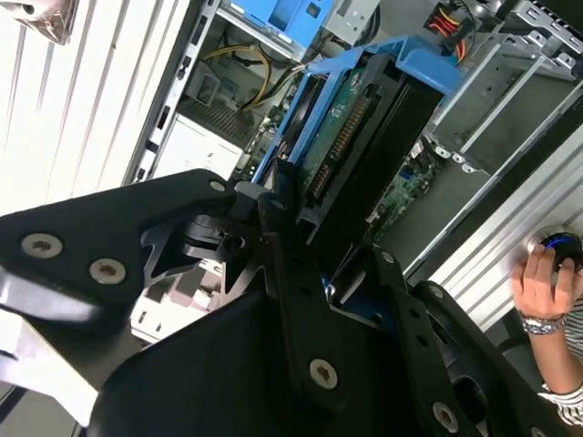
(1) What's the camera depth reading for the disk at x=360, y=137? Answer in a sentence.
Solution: Looking through the camera, the disk at x=360, y=137 is about 0.112m away.
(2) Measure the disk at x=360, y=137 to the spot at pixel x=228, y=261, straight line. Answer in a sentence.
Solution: The actual distance between the disk at x=360, y=137 and the spot at pixel x=228, y=261 is close to 0.056m.
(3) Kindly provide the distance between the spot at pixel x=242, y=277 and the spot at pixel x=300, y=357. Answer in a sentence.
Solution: The spot at pixel x=300, y=357 lies at a distance from the spot at pixel x=242, y=277 of about 0.041m.
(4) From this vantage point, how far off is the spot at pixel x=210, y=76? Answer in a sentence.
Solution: The camera is separated from the spot at pixel x=210, y=76 by 0.356m.
